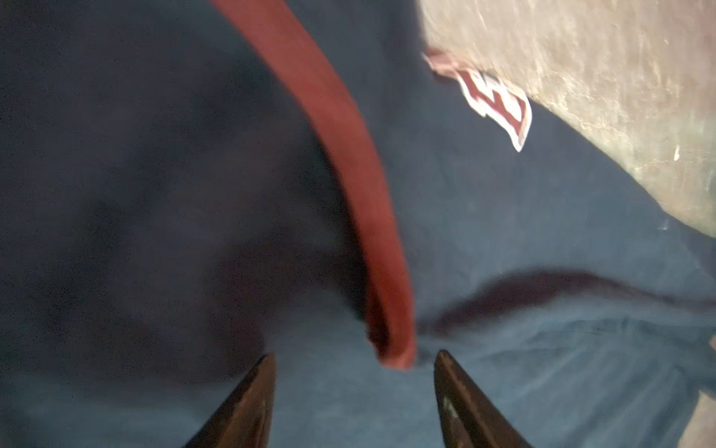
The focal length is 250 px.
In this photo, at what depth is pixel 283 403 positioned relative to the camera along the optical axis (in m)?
0.12

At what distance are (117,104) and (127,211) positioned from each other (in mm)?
35

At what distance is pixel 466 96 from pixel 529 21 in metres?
0.08

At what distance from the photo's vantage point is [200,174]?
98 millimetres

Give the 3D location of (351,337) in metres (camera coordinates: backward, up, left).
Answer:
(-0.127, -0.055, 0.002)

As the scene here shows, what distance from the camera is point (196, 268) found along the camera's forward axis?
0.10 m

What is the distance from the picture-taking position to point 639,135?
0.21 metres

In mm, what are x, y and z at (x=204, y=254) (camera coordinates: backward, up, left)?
(-101, -12, 61)

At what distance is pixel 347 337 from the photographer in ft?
0.41

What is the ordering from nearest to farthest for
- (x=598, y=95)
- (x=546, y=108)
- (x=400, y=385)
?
(x=400, y=385), (x=546, y=108), (x=598, y=95)

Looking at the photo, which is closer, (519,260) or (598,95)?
(519,260)

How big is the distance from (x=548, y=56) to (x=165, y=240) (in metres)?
0.24

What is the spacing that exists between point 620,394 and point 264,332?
30.0cm

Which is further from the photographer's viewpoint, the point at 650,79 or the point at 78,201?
the point at 650,79

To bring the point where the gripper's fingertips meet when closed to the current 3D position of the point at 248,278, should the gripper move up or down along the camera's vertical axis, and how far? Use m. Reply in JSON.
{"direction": "up", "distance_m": 0.028}

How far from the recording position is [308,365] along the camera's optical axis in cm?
12.1

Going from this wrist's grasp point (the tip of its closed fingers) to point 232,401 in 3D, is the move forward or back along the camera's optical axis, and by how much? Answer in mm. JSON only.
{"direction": "back", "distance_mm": 24}

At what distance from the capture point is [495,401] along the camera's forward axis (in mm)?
160

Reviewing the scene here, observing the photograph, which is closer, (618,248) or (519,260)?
(519,260)

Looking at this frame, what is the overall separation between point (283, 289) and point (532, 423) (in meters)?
0.20

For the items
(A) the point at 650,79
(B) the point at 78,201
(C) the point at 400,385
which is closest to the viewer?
(B) the point at 78,201

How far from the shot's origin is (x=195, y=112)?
96mm

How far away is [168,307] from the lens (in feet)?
0.32

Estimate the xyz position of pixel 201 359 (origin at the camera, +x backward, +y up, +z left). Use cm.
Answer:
(-10.3, -5.3, 6.4)

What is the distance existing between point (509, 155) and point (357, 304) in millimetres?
119

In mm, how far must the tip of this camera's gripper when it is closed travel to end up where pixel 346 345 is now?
34

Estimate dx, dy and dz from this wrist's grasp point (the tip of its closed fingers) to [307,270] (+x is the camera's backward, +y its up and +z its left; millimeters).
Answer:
(-23, 30, 22)
